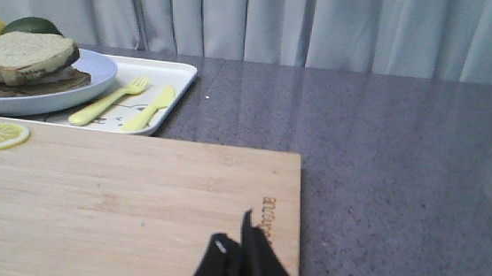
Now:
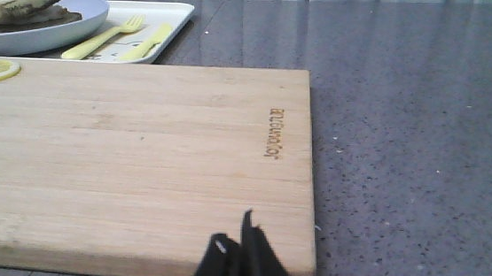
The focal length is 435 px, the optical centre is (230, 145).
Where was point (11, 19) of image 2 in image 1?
[25, 81]
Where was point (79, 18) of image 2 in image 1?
[88, 79]
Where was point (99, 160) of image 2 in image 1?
[102, 247]
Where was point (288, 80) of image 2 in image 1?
[281, 164]
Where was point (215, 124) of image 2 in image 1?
[211, 211]
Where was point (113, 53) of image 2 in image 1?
[118, 117]
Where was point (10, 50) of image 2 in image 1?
[20, 112]
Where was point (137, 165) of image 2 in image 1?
[137, 256]
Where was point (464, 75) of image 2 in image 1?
[444, 164]
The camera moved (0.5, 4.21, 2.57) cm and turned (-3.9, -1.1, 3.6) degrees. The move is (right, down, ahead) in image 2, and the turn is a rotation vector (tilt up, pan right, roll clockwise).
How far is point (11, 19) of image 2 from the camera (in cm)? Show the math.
Same point in image 1: (25, 81)
Lens distortion: small
Without the rotation = (25, 81) rotated by (3.9, 1.1, -3.6) degrees = (28, 64)
Disparity in y = 64 − 19 = 45 px
Pixels from centre = 64 − 145 = -81 px
Depth = (focal length × move down − pixels from centre × move ahead) ÷ disparity = (435 × 4.21 − (-81) × 2.57) ÷ 45 = (1831.35 − (-208.17)) ÷ 45 = 2039.52 ÷ 45 = 45.3 cm
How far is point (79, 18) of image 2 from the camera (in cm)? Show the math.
Same point in image 1: (88, 79)
Lens distortion: small
Without the rotation = (88, 79) rotated by (3.9, 1.1, -3.6) degrees = (91, 58)
Disparity in y = 58 − 18 = 40 px
Pixels from centre = 58 − 145 = -87 px
Depth = (focal length × move down − pixels from centre × move ahead) ÷ disparity = (435 × 4.21 − (-87) × 2.57) ÷ 40 = (1831.35 − (-223.59)) ÷ 40 = 2054.94 ÷ 40 = 51.4 cm
